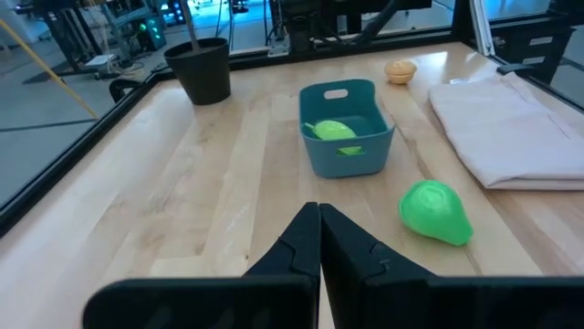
the beige cloth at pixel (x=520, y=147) ahead of fingertips along the gripper's axis - 21.6 cm
the beige cloth left/right of gripper - right
